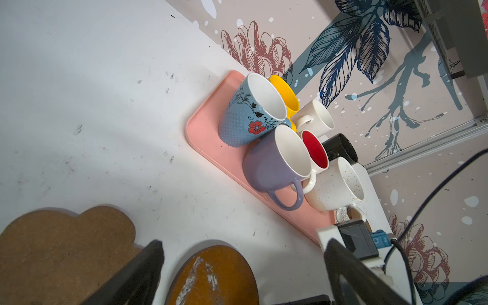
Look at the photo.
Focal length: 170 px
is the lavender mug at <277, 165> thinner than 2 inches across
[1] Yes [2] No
2
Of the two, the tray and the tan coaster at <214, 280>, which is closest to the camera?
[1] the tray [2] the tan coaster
2
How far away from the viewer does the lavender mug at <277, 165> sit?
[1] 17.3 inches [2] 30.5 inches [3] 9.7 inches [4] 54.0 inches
3
